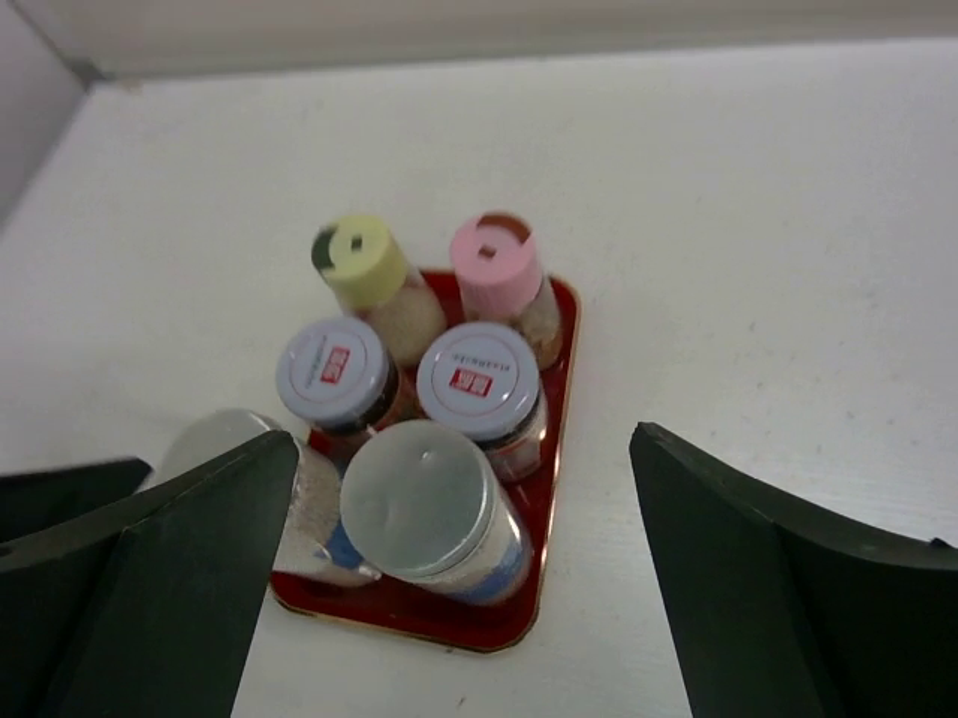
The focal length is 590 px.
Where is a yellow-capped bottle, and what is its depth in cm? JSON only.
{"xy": [380, 290], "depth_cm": 33.8}
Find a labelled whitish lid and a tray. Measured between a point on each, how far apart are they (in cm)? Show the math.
Labelled whitish lid: pixel (476, 377), depth ≈ 29.3 cm
Tray: pixel (386, 605), depth ≈ 34.6 cm
Offset in the image plane ≈ 14.6 cm
Depth offset = 34.6 - 29.3 = 5.3 cm
Distance = sqrt(offset in the image plane^2 + depth offset^2) = sqrt(14.6^2 + 5.3^2) = 15.5 cm
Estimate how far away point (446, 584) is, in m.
0.229
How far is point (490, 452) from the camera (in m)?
0.303
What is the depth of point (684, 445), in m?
0.123
